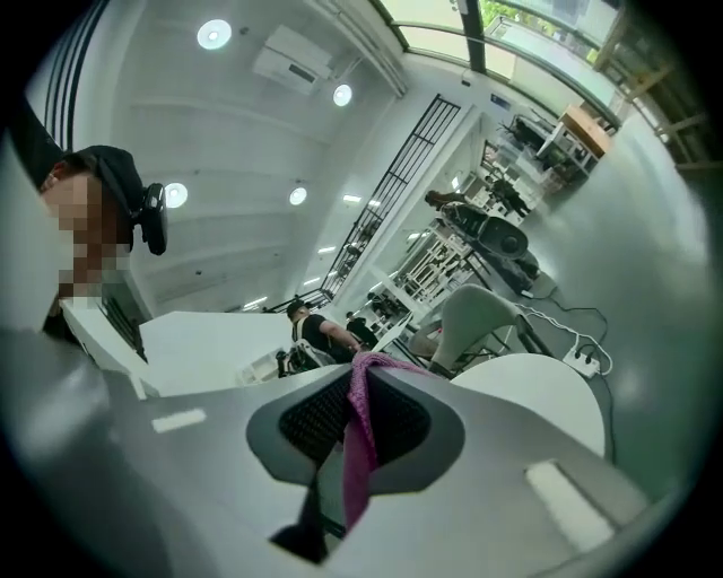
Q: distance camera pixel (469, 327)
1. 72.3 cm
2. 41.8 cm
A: 1.
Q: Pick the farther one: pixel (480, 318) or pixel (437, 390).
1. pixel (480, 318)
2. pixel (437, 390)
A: 1.
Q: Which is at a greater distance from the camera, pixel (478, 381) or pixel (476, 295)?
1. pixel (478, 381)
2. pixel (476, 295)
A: 2.
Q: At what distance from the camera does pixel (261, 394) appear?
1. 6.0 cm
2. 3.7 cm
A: 1.
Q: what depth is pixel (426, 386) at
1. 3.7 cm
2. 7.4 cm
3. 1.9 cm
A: 2.
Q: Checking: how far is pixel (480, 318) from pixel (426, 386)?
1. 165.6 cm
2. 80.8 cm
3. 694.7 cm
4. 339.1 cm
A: 2.
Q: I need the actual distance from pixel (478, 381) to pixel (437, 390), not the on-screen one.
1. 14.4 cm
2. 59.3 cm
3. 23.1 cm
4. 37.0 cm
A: 4.
